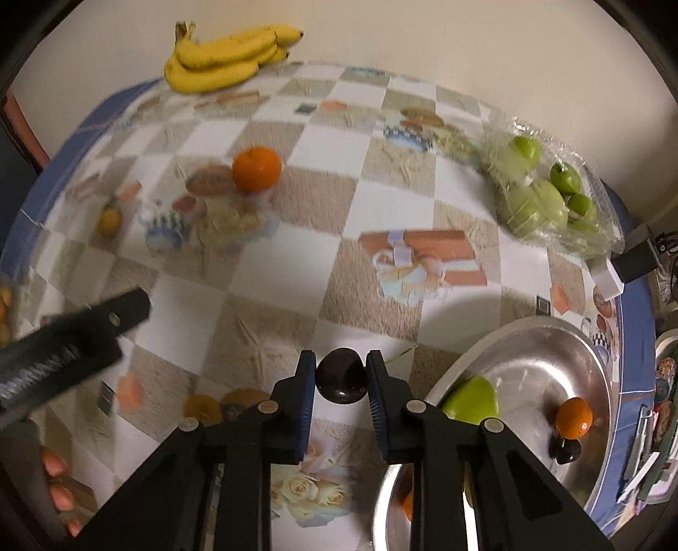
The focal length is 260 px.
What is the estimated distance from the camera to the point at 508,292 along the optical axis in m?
0.180

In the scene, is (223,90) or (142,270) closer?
(142,270)

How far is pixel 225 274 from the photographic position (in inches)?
6.87

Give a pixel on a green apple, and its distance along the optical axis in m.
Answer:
[473,401], 0.126 m

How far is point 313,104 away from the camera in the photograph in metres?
0.242

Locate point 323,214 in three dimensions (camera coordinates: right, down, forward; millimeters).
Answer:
(-11, -59, 192)

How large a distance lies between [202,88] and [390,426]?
43.3 centimetres

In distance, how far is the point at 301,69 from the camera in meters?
0.280

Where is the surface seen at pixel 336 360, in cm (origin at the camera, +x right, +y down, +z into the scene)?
(-0.1, 3.2, 11.9)

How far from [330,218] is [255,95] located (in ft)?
0.748

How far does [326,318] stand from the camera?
16.8 centimetres

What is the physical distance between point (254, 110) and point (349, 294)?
244 millimetres

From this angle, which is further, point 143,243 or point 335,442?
point 143,243

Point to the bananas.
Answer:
[225,57]

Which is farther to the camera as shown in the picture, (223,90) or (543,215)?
(223,90)

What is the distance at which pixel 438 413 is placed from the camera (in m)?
0.074

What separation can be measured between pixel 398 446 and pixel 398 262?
13.6 cm

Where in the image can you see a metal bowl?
(589,365)

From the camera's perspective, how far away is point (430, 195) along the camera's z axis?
0.204m

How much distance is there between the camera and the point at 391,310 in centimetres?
17.1

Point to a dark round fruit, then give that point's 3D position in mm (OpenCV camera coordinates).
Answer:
(341,376), at (2, 39, 115)
